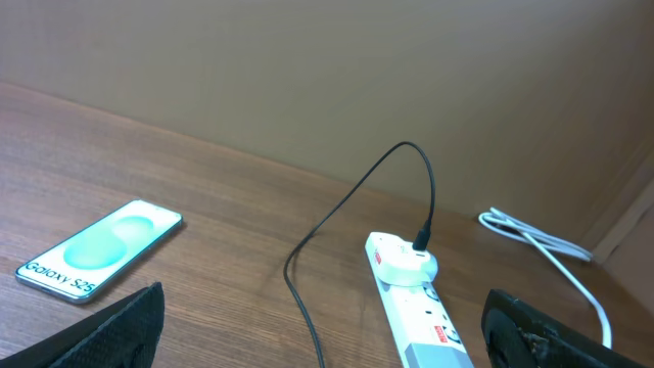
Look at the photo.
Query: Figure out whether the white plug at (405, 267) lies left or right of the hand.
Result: right
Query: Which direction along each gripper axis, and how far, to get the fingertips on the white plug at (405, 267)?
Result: right 3.4 inches, then down 6.4 inches, then forward 8.6 inches
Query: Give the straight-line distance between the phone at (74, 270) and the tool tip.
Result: 11.8 inches
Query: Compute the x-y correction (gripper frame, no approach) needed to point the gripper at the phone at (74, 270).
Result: left 8.8 inches, then down 4.7 inches
